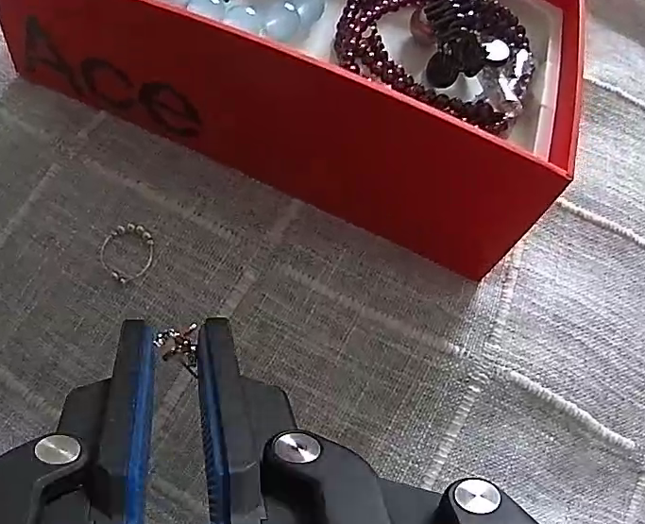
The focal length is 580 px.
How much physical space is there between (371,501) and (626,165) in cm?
19.1

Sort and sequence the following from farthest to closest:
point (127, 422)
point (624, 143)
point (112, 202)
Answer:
point (624, 143)
point (112, 202)
point (127, 422)

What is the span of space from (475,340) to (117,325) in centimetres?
10.2

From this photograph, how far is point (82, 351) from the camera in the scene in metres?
0.148

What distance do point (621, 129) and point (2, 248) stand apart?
0.237m

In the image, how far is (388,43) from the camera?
6.46 inches

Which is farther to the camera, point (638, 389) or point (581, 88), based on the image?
point (638, 389)

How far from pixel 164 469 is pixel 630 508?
141 mm

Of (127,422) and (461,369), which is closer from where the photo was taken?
(127,422)

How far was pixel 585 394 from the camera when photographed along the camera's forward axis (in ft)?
0.539

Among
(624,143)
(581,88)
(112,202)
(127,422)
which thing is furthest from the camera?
(624,143)

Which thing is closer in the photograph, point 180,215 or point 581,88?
point 581,88

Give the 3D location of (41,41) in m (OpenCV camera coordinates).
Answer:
(-0.087, -0.070, 0.159)

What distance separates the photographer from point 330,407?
0.506ft

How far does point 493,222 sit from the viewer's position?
0.152 meters

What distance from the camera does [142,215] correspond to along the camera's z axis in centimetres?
16.7

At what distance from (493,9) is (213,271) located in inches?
4.74

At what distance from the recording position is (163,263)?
0.532 ft

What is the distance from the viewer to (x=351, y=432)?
0.152 metres

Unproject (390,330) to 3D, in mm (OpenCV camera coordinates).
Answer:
(20, 20, 165)

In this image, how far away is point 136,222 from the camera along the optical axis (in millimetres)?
166

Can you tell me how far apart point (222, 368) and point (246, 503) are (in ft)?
0.101

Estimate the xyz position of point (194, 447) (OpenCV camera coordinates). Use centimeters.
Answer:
(-3.1, 4.9, 14.3)
